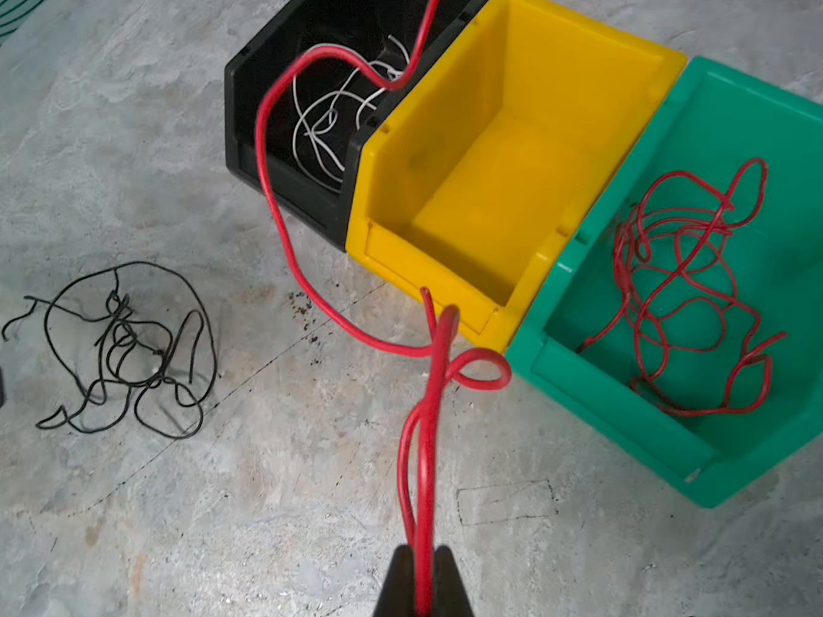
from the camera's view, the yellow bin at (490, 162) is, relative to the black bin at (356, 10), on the right.
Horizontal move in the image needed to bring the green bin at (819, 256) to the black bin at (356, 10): left.
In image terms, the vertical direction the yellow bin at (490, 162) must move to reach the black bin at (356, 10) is up.
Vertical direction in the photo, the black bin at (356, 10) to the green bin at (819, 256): down.
